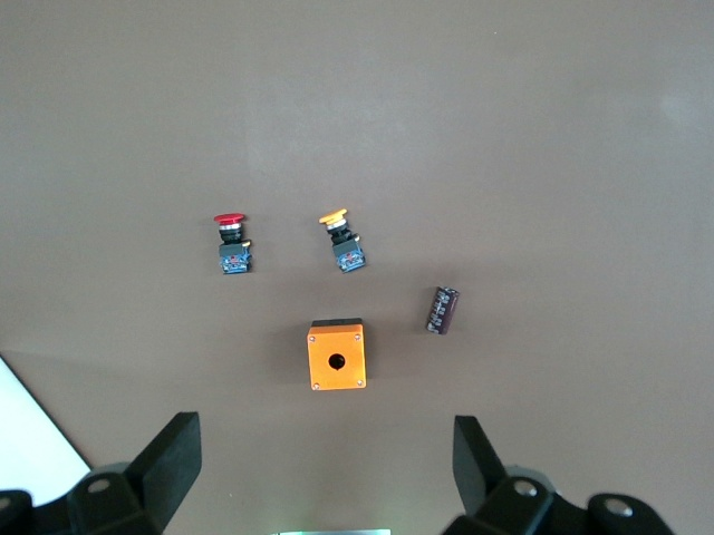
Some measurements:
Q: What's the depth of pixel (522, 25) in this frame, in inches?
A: 21.5in.
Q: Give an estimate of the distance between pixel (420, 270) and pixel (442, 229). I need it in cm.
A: 6.5cm.
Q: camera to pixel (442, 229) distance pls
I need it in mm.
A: 593mm.
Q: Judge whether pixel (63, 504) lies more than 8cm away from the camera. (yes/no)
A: Yes.
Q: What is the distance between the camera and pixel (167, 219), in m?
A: 0.591m.
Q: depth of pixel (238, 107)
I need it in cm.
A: 56.4cm.
